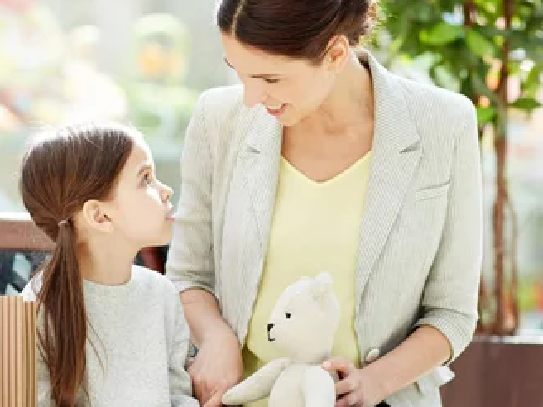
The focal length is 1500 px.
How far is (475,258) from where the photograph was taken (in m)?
2.61

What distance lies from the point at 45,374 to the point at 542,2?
186 centimetres

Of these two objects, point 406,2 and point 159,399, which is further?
point 406,2

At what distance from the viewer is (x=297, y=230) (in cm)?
258

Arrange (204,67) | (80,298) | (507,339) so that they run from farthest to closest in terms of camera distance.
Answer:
(204,67) > (507,339) > (80,298)

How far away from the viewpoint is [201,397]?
2.48m

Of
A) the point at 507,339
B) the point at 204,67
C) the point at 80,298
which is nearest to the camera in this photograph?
the point at 80,298

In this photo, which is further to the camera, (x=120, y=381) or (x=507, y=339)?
(x=507, y=339)

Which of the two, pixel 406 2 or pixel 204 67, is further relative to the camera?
pixel 204 67

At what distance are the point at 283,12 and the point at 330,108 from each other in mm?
286

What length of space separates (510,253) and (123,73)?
5.91 meters

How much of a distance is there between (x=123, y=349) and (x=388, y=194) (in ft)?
1.75

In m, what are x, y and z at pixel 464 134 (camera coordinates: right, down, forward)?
(0.34, -0.12, 2.63)

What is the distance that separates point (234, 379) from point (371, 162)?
1.44ft

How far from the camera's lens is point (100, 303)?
2362 millimetres

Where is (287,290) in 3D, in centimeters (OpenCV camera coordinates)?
(3, 14, 244)

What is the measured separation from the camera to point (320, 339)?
2424 mm

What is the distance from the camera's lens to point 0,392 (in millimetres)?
2147

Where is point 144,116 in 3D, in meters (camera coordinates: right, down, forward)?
(-0.70, -0.48, 8.26)

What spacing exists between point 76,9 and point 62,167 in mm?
8133

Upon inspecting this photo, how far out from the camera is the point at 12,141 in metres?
7.96

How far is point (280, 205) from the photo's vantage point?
2620 millimetres

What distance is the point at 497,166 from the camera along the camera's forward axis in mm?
3766
